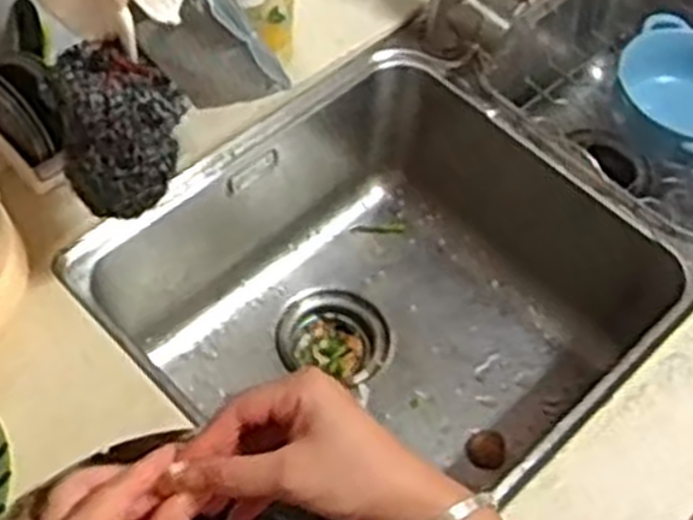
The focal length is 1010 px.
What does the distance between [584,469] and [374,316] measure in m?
0.35

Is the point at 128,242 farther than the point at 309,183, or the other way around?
the point at 309,183

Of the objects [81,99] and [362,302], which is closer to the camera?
[81,99]

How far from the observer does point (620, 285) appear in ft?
3.17

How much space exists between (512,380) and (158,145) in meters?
0.47

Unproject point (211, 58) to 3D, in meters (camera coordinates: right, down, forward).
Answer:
(-0.099, -0.147, 0.725)

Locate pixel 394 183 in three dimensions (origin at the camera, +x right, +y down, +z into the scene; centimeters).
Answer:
(5.1, -8.3, 108.3)

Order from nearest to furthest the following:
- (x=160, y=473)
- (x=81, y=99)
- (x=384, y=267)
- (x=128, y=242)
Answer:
1. (x=160, y=473)
2. (x=81, y=99)
3. (x=128, y=242)
4. (x=384, y=267)

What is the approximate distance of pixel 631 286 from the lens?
95.1 cm

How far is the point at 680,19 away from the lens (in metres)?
1.05

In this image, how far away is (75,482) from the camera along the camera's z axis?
51.7cm

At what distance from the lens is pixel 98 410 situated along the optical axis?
0.72 metres

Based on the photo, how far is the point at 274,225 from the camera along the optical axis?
3.443 feet

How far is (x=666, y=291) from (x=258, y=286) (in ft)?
1.31

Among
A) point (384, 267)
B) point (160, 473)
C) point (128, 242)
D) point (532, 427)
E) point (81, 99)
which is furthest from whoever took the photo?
point (384, 267)

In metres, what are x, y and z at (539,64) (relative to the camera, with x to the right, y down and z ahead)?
(0.210, -0.214, 1.096)

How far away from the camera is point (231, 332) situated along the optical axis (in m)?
1.01

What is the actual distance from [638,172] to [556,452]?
421 millimetres

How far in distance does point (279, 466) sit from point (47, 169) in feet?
1.15

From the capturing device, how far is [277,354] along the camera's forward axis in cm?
100.8

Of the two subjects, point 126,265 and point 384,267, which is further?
point 384,267

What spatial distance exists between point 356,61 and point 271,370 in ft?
1.03

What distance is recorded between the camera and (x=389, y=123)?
1.03 meters
